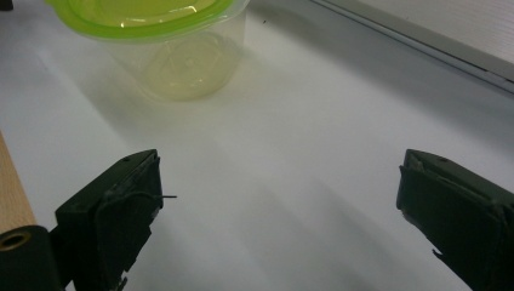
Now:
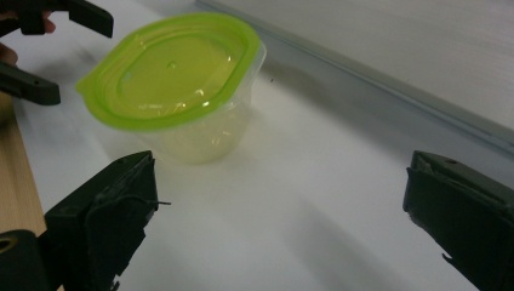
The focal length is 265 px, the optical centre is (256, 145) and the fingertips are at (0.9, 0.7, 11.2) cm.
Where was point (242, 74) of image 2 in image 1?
out of view
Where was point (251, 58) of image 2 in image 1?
out of view
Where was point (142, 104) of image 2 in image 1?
[123, 18]
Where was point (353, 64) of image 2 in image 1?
[351, 4]
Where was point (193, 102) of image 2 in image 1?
[183, 14]
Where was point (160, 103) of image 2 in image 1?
[144, 17]
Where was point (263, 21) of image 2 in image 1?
out of view
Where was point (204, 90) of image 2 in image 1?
[195, 6]
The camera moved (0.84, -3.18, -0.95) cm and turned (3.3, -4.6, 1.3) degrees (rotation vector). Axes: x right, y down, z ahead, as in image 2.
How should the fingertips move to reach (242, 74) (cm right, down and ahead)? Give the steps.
In image 1: out of view, so can't triangulate
Estimated depth: about 14.1 cm
Right of the camera = (x - centre x) * depth / focal length = (242 - 256) * 14.1 / 265 = -0.7 cm
Down from the camera = (y - centre y) * depth / focal length = (74 - 145) * 14.1 / 265 = -3.8 cm
Offset = (right, down, depth) - fingertips = (-0.7, -3.8, 14.1) - (0.9, 0.7, 11.2) = (-1.6, -4.5, 2.9) cm
Would closing now pinch that exact spot? no
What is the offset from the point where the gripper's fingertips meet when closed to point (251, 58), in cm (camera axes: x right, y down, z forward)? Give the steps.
In image 1: out of view, so can't triangulate
Estimated depth: about 14.8 cm
Right of the camera = (x - centre x) * depth / focal length = (251 - 256) * 14.8 / 265 = -0.3 cm
Down from the camera = (y - centre y) * depth / focal length = (58 - 145) * 14.8 / 265 = -4.9 cm
Offset = (right, down, depth) - fingertips = (-0.3, -4.9, 14.8) - (0.9, 0.7, 11.2) = (-1.2, -5.6, 3.6) cm
Would closing now pinch that exact spot? no
